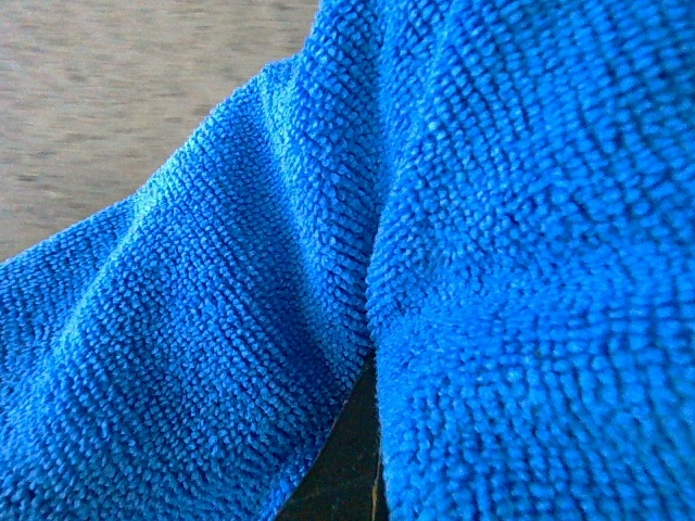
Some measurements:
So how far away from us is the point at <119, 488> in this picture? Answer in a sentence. The distance from the camera to the point at <119, 488> is 7.4 centimeters.
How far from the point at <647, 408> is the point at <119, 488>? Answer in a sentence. The 3D distance between the point at <119, 488> and the point at <647, 408> comes to 8.1 centimeters.
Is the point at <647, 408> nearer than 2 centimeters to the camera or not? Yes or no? no
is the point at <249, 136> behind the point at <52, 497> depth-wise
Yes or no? yes
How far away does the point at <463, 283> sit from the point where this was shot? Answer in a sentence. The distance between the lens and the point at <463, 283> is 6.4 centimeters.
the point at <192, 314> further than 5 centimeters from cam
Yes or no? yes
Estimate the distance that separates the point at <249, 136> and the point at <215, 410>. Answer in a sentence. From the point at <249, 136> to the point at <215, 410> it is 5.6 centimeters.
